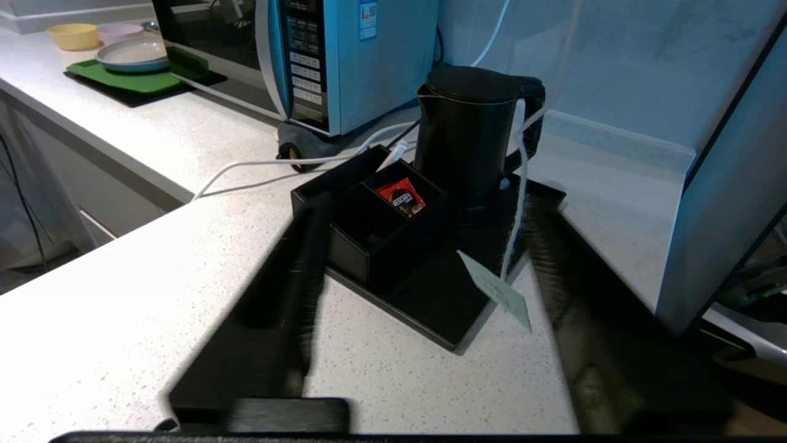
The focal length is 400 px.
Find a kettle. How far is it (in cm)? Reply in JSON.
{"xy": [468, 96], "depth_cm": 45.4}
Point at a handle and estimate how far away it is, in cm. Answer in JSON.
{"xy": [531, 87], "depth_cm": 49.8}
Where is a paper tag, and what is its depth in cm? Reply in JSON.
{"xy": [370, 23], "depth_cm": 65.2}
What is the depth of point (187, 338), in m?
0.408
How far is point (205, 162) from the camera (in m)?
0.682
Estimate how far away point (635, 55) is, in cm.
70.0
